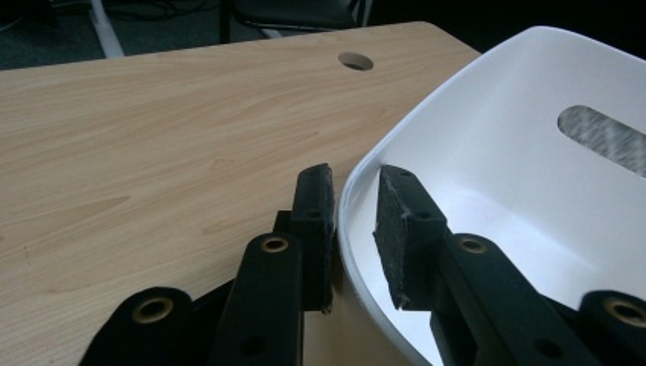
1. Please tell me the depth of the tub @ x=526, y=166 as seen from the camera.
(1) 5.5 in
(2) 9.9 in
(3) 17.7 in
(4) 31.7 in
2
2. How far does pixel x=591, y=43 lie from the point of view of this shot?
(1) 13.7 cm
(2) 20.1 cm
2
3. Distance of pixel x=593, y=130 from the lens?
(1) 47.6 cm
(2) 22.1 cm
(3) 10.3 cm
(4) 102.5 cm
2
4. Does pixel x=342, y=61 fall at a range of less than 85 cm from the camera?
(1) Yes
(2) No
1
